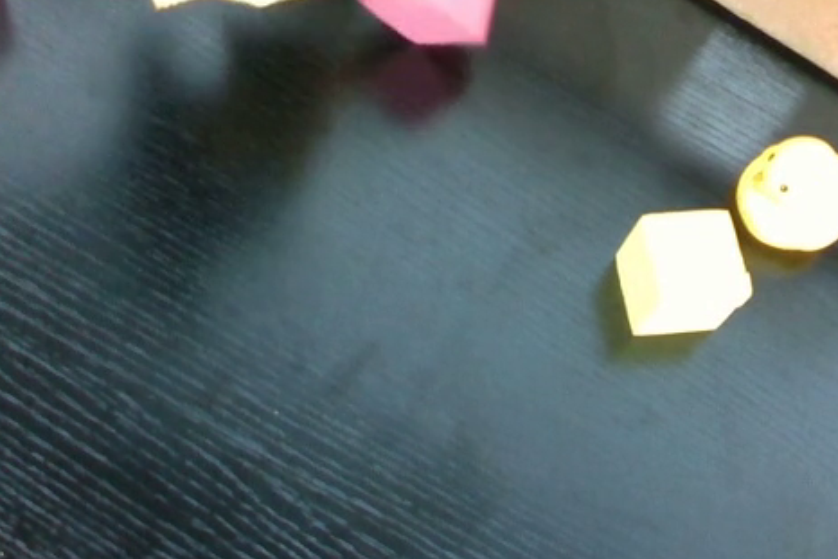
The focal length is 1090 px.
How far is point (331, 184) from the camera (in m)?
0.427
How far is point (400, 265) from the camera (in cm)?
42.1
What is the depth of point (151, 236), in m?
0.403
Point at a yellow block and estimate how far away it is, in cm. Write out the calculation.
Location: (684, 275)
Opposite edges: (620, 279), (743, 264)
Apparent size = √((743 − 620)² + (279 − 264)²) = 124 px
Real size ≈ 4.9 cm
Distance = focal length × real size ÷ apparent size = 1090 × 4.9 ÷ 124 = 43.1 cm
